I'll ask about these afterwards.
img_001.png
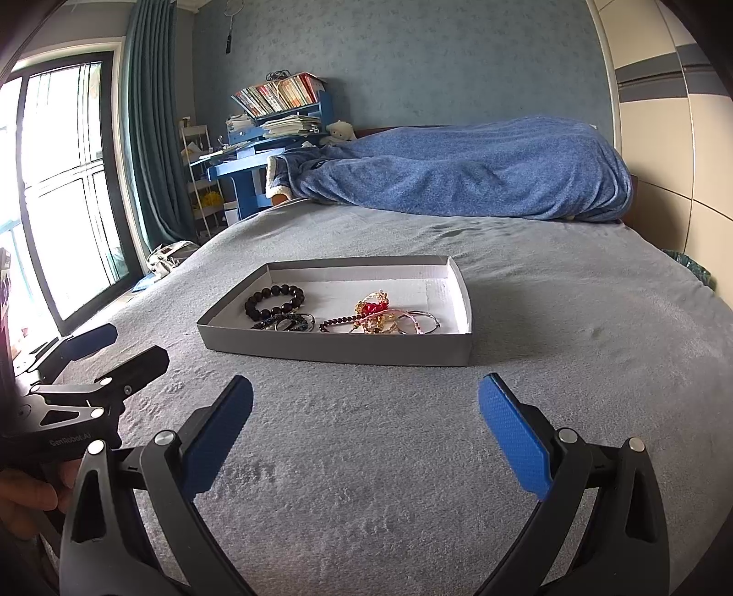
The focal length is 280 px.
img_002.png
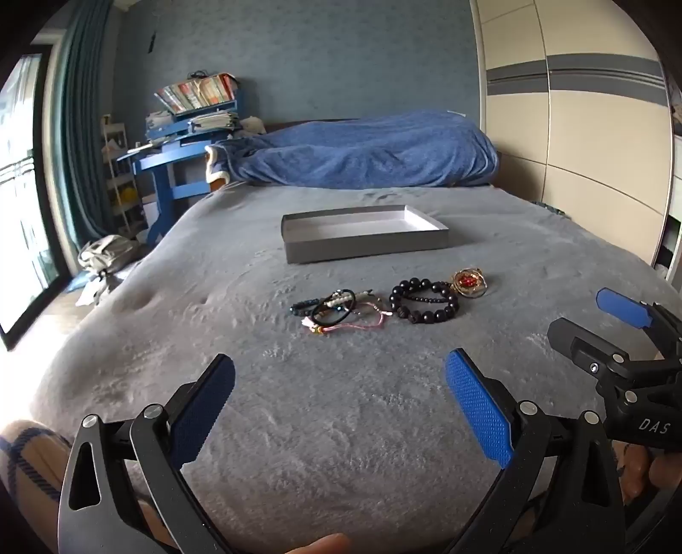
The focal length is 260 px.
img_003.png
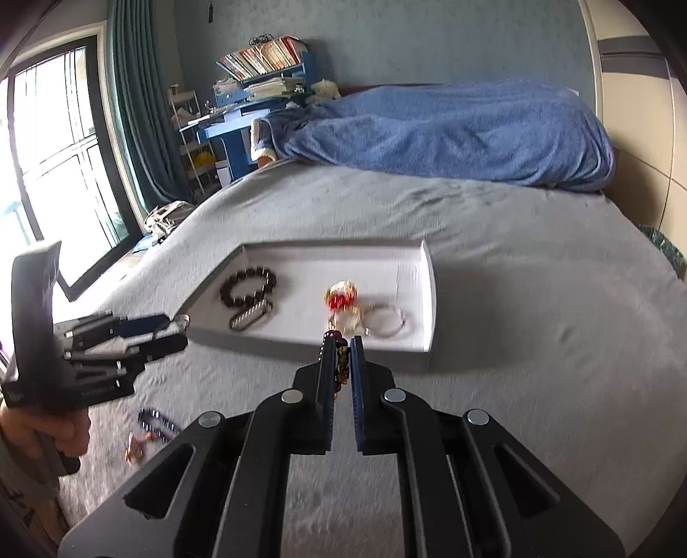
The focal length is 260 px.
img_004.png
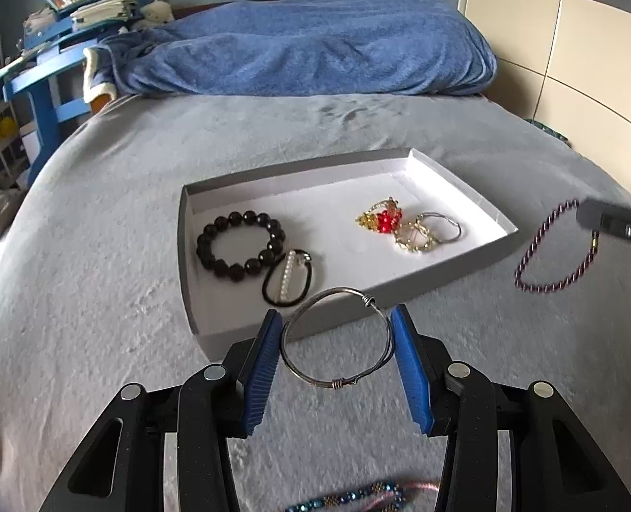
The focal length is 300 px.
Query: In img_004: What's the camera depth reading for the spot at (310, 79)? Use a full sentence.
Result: The camera's distance to the spot at (310, 79) comes out to 760 mm.
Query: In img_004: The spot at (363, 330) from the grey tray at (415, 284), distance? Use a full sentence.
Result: The distance from the spot at (363, 330) to the grey tray at (415, 284) is 51 mm.
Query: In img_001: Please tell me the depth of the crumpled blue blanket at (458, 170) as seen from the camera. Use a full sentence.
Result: The crumpled blue blanket at (458, 170) appears at a camera distance of 840 mm.
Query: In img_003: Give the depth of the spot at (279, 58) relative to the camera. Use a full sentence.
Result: The z-distance from the camera to the spot at (279, 58) is 1193 mm.
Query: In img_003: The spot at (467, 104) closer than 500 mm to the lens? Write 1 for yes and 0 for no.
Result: 0
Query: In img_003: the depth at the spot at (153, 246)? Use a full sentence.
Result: The camera sees the spot at (153, 246) at a depth of 1395 mm.
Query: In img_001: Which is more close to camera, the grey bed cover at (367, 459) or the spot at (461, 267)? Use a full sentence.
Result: Between the grey bed cover at (367, 459) and the spot at (461, 267), the one more in the foreground is the grey bed cover at (367, 459).
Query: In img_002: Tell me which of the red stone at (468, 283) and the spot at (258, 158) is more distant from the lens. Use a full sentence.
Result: Of the red stone at (468, 283) and the spot at (258, 158), the one sitting further away is the spot at (258, 158).
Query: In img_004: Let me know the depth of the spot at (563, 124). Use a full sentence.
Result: From the lens, the spot at (563, 124) is about 929 mm away.
